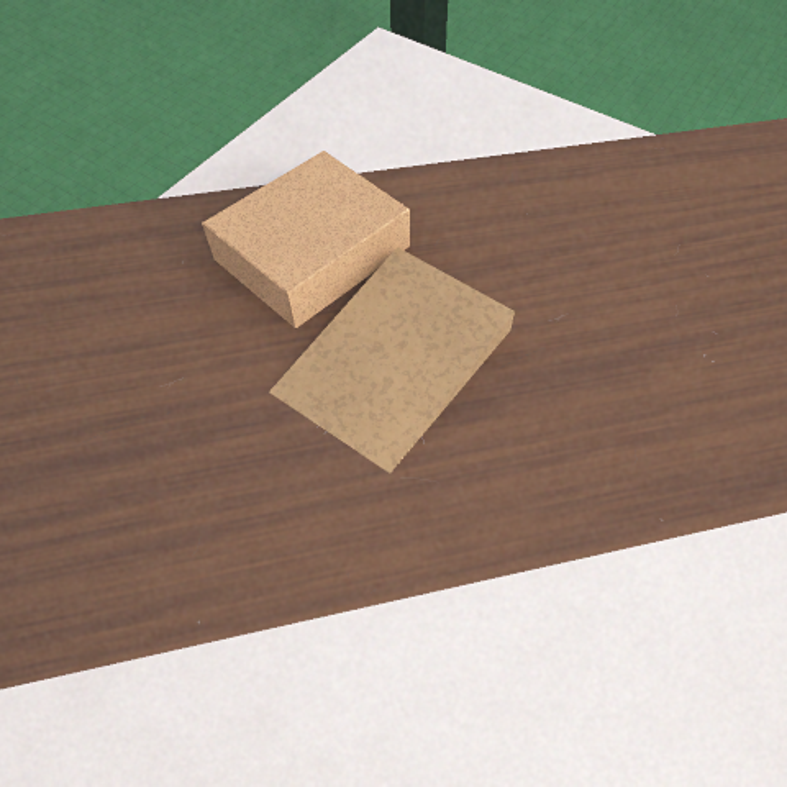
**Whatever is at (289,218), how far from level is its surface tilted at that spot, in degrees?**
0

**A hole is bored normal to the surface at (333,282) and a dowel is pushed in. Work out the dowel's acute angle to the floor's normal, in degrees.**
90

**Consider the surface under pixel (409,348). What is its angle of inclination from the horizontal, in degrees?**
8

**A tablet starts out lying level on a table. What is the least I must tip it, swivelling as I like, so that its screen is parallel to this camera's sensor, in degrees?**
33

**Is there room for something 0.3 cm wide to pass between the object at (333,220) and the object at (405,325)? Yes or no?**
yes

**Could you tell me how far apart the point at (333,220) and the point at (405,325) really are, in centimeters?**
6.8

